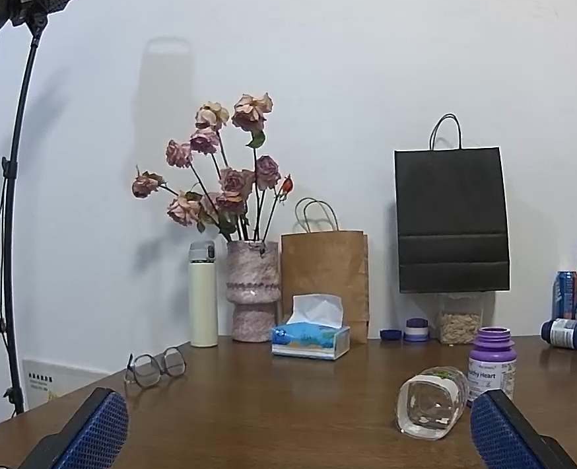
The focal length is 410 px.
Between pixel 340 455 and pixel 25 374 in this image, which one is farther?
pixel 25 374

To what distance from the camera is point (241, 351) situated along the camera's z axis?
824mm

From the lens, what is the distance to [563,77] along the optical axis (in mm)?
930

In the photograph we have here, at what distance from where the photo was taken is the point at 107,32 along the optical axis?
4.036ft

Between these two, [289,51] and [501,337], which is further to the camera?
[289,51]

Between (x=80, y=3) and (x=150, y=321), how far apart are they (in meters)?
1.269

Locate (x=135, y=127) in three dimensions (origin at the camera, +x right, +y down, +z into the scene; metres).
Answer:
(-0.472, -0.338, 1.167)

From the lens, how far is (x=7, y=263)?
0.830 m

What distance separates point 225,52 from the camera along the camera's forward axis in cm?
112.8

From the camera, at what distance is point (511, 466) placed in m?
0.077

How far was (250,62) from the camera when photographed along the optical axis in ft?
3.637

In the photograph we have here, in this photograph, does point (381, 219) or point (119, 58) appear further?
point (119, 58)

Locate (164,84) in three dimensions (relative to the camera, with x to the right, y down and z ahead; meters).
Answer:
(-0.380, -0.467, 1.159)

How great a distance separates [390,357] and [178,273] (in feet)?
2.058

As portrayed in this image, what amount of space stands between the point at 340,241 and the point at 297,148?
28.1 cm

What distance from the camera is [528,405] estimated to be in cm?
42.2

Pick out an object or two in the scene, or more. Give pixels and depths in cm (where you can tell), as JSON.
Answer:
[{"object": "clear cup", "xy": [433, 403]}, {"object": "purple bottle", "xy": [492, 365], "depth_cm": 42.8}]

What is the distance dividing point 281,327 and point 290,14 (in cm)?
90.5
